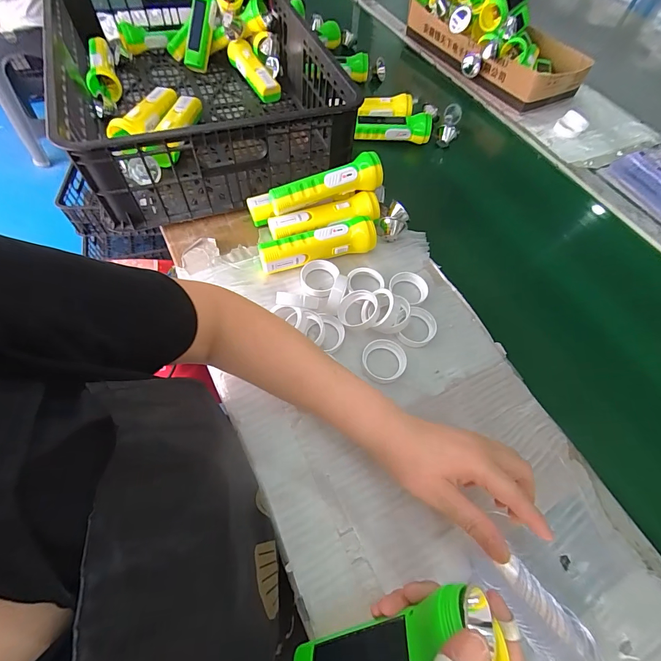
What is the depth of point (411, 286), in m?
0.475
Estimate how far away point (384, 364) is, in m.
0.418
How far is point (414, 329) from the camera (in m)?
0.444
